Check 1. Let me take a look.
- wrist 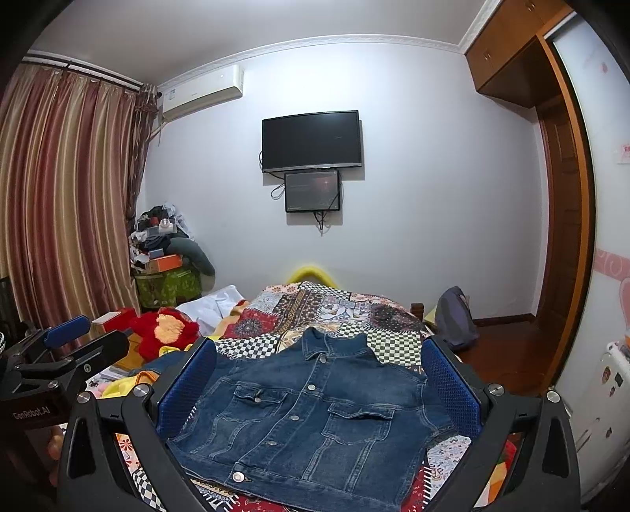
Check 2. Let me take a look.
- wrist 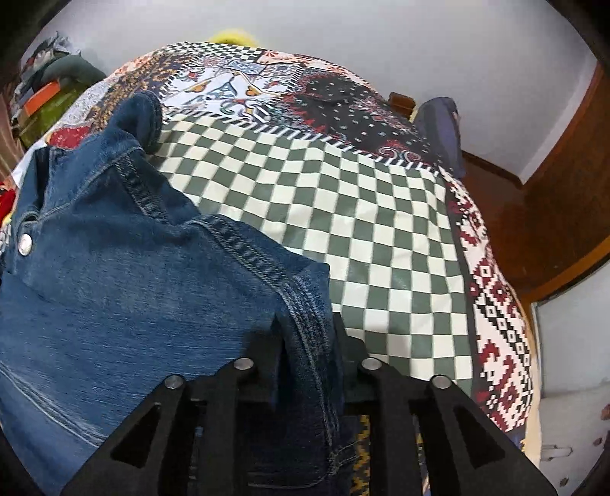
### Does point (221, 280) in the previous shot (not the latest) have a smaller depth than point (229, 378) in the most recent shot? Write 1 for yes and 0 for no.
0

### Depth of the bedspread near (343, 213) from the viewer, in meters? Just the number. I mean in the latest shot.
0.16

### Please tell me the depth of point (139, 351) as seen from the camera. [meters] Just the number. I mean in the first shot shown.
0.66

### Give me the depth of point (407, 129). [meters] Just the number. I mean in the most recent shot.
0.26

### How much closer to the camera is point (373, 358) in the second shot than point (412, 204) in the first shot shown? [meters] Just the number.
1.59

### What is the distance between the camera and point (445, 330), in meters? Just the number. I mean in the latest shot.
0.12

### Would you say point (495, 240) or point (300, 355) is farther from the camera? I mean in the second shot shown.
point (495, 240)

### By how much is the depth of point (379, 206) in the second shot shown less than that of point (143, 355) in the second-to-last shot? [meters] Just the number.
0.50

